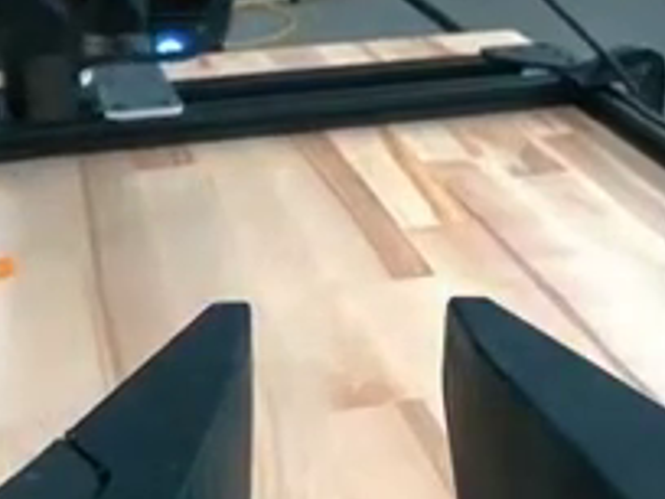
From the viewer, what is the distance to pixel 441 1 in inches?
148.63

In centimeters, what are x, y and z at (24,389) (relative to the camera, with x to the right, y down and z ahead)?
(-13.1, 5.9, 44.8)

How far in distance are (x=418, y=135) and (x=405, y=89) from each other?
0.055 m

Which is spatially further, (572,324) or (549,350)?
(572,324)

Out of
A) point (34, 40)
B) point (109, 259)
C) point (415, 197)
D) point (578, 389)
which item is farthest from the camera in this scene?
point (415, 197)

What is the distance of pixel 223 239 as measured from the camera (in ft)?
1.881

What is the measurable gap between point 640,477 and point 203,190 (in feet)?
1.863

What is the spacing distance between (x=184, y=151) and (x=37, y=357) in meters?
0.238

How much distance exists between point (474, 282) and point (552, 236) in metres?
0.070

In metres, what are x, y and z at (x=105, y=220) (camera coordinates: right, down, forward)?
(-0.128, -0.017, 0.591)

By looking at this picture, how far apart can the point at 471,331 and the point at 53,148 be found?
608 mm

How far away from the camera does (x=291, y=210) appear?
1.993 ft

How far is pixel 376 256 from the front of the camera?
561mm

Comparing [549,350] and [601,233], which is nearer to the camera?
[549,350]

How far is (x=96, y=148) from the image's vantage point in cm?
68.0

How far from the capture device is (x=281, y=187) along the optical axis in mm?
635

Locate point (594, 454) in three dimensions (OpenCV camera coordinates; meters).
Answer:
(0.018, 0.014, 0.074)

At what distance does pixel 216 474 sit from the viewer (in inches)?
3.13

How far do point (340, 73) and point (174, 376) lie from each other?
0.707 meters

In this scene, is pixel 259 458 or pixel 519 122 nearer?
pixel 259 458

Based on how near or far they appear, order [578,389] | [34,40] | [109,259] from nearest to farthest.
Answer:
1. [578,389]
2. [34,40]
3. [109,259]

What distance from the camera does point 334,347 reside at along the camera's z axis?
485 mm

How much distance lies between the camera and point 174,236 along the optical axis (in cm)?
57.6
